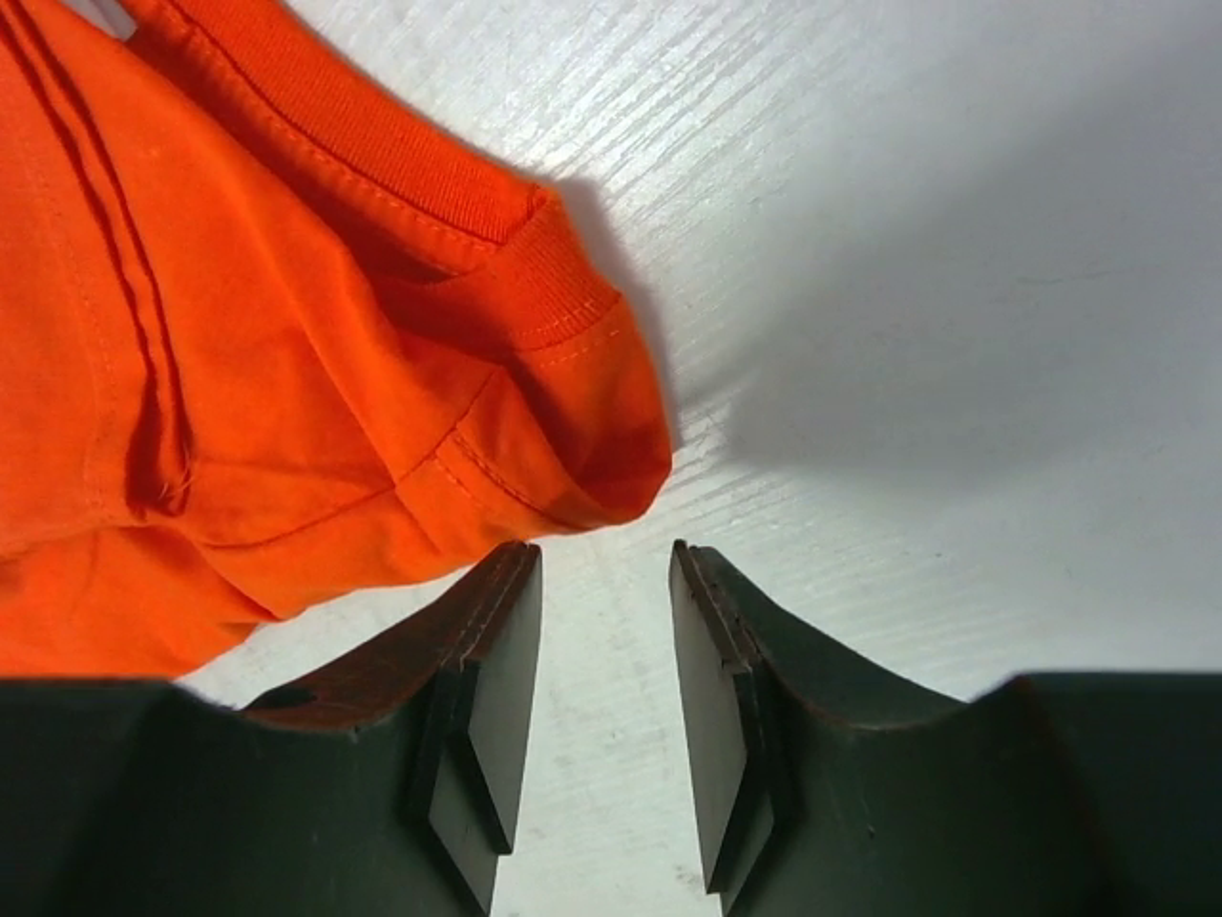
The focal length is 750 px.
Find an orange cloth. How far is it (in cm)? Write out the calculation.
Pixel: (319, 358)
Edge pixels: (335, 56), (335, 595)
Span in the image = 595 − 56 = 539 px
Physical span ≈ 12.5 cm
Distance = focal length × physical span ÷ span in the image = 750 × 12.5 ÷ 539 = 17.4 cm
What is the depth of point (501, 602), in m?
0.109
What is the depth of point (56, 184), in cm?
17.3
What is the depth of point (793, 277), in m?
0.143
